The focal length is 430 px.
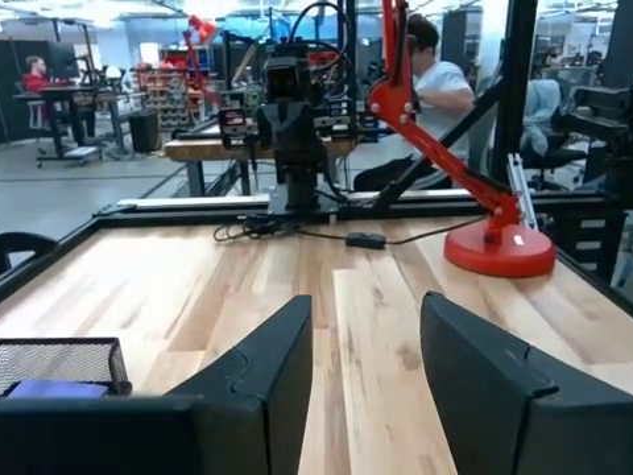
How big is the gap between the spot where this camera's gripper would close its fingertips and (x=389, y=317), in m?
0.368

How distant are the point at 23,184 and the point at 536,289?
512.1 cm

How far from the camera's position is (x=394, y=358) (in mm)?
397

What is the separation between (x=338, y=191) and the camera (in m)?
0.794

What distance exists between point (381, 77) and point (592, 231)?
0.552m

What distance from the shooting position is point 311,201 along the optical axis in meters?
0.777

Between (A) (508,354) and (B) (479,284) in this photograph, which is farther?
(B) (479,284)

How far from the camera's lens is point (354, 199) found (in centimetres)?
79.7

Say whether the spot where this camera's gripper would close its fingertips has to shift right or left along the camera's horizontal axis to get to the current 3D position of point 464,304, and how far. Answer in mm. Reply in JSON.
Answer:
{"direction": "right", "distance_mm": 155}

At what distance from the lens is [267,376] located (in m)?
0.064

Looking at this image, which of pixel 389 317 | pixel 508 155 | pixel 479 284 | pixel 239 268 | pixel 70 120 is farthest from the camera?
pixel 70 120

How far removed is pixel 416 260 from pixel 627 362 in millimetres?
279

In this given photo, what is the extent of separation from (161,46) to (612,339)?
5698 millimetres

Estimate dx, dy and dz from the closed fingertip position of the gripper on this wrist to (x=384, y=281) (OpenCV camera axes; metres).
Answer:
(0.072, 0.036, 0.433)

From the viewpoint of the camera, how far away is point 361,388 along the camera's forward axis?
0.362m

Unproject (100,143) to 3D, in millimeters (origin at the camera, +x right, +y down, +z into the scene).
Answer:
(-2699, -1182, 5449)

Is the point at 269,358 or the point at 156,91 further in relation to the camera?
the point at 156,91

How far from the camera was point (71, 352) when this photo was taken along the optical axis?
1.183 ft

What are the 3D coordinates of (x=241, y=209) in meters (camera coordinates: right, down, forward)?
(-0.141, -0.054, 0.822)

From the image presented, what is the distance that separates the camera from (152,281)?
571 mm

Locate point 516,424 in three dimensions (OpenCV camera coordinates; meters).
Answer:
(0.029, 0.027, 0.061)

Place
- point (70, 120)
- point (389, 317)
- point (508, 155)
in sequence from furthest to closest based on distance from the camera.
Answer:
point (70, 120)
point (508, 155)
point (389, 317)

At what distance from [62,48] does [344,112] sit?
5.656 metres

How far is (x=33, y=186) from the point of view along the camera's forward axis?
430.2 cm

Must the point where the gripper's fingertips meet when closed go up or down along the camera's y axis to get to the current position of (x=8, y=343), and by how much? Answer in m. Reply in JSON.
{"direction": "down", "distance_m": 0.068}
